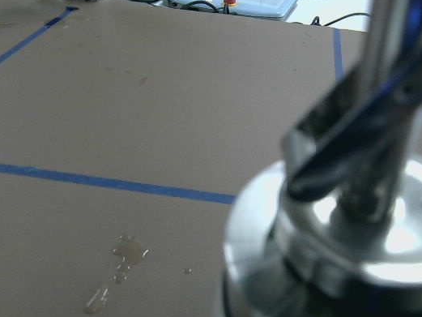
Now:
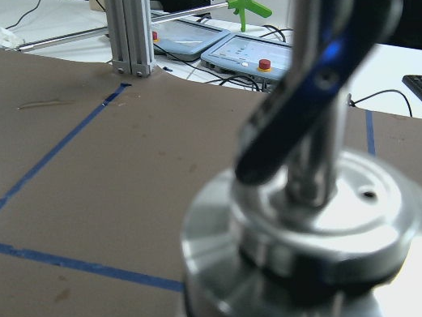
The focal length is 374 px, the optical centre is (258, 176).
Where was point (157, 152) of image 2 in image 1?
[104, 67]
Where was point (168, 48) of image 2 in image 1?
out of view
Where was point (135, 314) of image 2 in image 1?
[71, 212]
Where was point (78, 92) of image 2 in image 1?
[19, 16]
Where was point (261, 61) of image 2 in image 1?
out of view
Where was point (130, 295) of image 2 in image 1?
[66, 194]
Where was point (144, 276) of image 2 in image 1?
[84, 176]
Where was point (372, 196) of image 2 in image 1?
moved
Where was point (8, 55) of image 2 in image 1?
out of view
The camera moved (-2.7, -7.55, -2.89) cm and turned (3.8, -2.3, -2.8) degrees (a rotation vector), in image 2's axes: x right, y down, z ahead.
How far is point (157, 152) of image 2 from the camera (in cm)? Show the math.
In image 1: (104, 67)
Lens distortion: small
Corrected for the turn = (104, 67) rotated by (-3.8, 2.3, 2.8) degrees = (128, 88)
Shift in y = 88 - 152 = -64 px
Pixels from centre = 88 - 176 = -88 px
Depth = (focal length · move down - pixels from centre · move ahead) / shift = (374 · (-7.55) - (-88) · (-2.89)) / (-64) = (-2823.7 - 254.32) / (-64) = -3078.02 / (-64) = 48.1 cm
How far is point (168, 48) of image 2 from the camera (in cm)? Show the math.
In image 1: out of view, so can't triangulate
Depth by eye ≈ 95.2 cm
